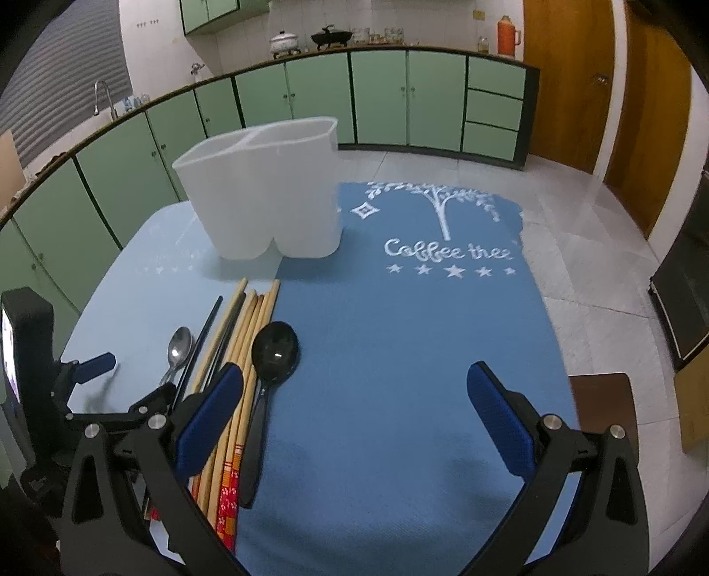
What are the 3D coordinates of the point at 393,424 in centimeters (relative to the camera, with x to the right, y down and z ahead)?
(2.4, 8.6, 15.7)

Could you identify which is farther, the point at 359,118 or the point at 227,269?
the point at 359,118

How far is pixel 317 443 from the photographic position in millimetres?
152

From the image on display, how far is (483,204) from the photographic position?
0.31m

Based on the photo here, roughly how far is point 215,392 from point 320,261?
18.8 cm

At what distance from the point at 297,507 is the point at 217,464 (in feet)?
0.20

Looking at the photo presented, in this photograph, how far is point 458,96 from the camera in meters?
1.27

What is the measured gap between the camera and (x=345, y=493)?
0.422 feet

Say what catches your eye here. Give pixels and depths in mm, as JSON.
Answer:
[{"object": "darker blue mat", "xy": [399, 355], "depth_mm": 190}, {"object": "black spoon", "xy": [274, 350], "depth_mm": 184}, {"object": "wooden chopsticks", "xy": [248, 328], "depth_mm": 209}]

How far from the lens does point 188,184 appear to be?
0.20 metres

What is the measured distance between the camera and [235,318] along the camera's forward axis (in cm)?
22.1

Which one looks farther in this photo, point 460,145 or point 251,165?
point 460,145

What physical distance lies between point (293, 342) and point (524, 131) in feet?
6.20

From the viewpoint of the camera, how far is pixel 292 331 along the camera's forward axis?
0.646ft

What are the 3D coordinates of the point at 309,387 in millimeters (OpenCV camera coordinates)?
(-32, 68, 178)

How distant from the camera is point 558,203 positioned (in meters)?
1.23

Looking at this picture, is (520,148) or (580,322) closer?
(580,322)

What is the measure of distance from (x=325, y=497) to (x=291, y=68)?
82.11 inches
